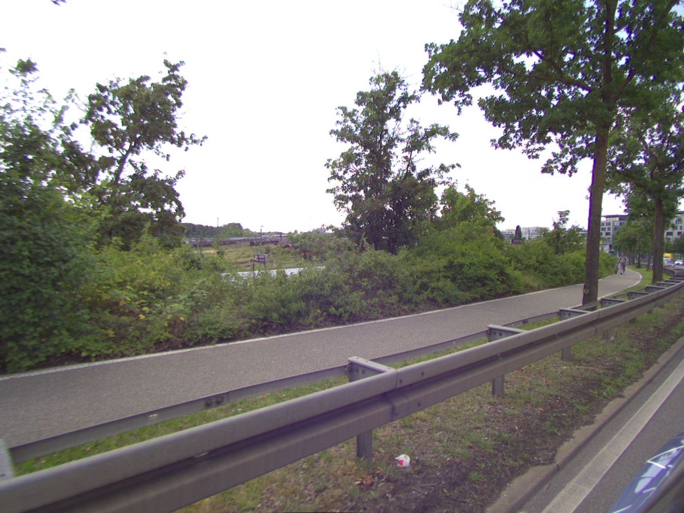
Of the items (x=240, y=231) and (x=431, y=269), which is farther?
(x=431, y=269)

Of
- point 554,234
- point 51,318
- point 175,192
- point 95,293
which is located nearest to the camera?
point 51,318

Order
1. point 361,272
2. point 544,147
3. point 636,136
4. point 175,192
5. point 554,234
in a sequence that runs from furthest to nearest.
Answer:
point 554,234, point 636,136, point 175,192, point 544,147, point 361,272

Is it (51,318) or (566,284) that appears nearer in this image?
(51,318)

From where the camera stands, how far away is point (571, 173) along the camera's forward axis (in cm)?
1822

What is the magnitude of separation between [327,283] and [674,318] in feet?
24.0

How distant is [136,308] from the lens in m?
6.00

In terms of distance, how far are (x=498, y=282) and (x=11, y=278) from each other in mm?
11586

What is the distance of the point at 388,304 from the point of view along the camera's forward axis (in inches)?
346

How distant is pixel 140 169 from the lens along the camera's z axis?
39.0 feet

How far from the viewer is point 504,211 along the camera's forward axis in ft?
56.8

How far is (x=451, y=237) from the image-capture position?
42.9 ft

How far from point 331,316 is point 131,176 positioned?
7838 millimetres

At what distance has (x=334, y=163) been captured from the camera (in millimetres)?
13720

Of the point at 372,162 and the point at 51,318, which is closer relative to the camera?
the point at 51,318

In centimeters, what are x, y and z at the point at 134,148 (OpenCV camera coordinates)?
(-590, -295, 1176)

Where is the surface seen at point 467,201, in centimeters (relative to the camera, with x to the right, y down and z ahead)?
(490, -208, 1678)

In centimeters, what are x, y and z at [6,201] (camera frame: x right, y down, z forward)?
(-363, -57, 441)

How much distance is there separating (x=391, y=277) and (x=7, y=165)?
6.86 m

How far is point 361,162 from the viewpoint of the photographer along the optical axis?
12745 mm

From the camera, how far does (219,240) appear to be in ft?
28.0

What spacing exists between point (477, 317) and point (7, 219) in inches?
316

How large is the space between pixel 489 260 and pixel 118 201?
10.2 m
